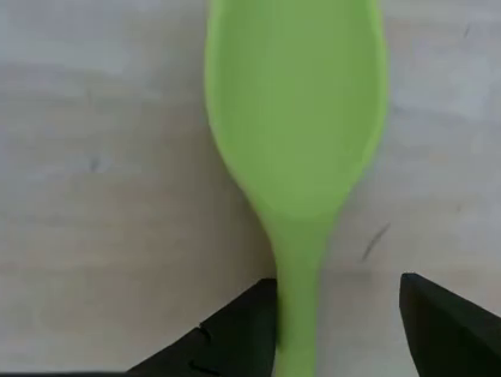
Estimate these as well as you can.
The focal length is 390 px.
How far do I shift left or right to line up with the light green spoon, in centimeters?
1.0 centimetres left
